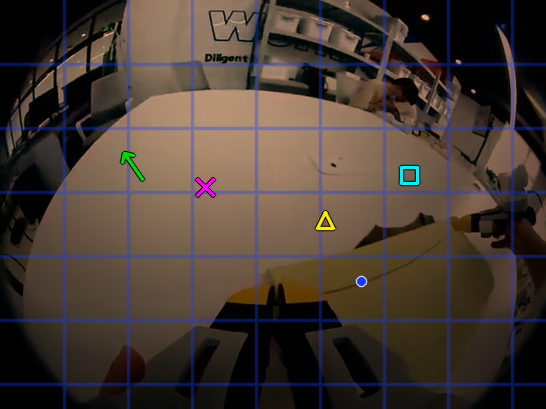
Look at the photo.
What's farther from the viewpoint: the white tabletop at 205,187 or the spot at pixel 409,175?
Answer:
The spot at pixel 409,175.
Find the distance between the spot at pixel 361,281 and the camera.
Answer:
12.8cm.
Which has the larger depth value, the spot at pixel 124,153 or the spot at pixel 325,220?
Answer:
The spot at pixel 124,153.
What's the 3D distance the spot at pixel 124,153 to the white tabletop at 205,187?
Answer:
18.9cm.
